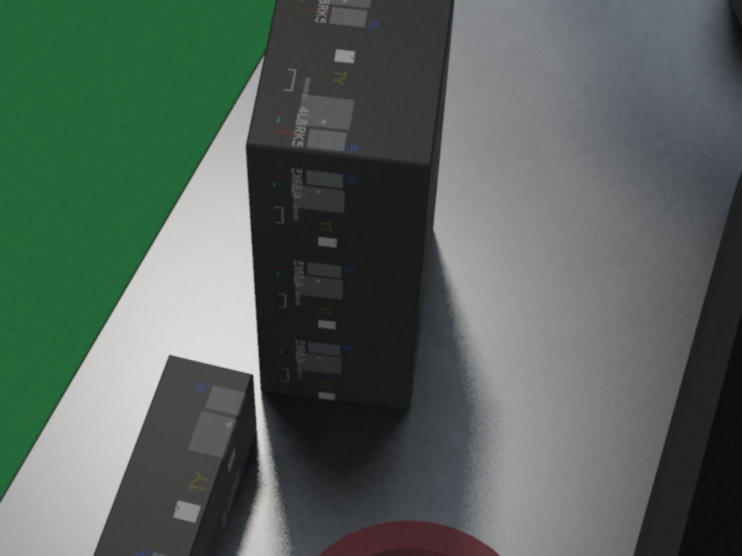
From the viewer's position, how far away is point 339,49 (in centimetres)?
61.9

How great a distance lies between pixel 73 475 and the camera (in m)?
0.714

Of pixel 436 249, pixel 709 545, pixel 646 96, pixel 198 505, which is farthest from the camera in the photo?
pixel 646 96

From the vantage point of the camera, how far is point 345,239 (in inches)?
24.99

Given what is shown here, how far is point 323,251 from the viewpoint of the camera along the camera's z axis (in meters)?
0.643

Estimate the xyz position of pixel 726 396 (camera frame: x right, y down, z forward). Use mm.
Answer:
(153, 51, 739)

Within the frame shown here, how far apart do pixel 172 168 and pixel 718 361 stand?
1470mm

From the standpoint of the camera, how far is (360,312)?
67.5cm

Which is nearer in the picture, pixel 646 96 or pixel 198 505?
pixel 198 505

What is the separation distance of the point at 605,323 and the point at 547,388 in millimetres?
43

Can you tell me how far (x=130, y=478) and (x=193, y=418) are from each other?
35 millimetres

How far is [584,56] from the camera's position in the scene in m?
0.848

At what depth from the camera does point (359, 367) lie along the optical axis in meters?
0.711

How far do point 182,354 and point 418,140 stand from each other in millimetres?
197

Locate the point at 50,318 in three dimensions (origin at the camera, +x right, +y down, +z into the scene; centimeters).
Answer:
(-34.7, 4.4, 185.9)

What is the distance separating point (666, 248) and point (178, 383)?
24.1cm

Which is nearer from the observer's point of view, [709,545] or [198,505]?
[198,505]

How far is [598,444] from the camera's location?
2.387 feet

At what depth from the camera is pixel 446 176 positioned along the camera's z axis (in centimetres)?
80.5

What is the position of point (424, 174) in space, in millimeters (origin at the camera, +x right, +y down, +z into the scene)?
(19, -36, 596)

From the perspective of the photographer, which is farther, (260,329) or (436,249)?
(436,249)

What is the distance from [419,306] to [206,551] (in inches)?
5.05

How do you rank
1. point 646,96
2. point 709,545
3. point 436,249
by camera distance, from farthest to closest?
1. point 646,96
2. point 436,249
3. point 709,545
